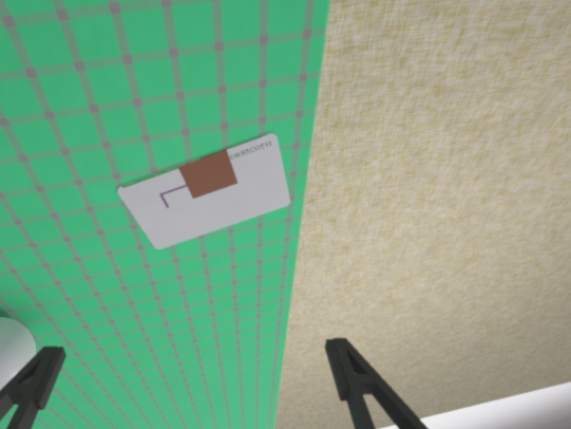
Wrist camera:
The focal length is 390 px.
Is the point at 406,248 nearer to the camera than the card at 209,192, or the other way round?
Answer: the card at 209,192
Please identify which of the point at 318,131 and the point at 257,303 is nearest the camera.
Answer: the point at 257,303
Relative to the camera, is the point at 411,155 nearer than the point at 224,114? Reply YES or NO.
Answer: NO
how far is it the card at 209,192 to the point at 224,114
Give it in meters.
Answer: roughly 0.047 metres
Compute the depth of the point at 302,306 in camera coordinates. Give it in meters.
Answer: roughly 1.960 metres
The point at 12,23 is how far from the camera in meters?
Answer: roughly 0.125 metres
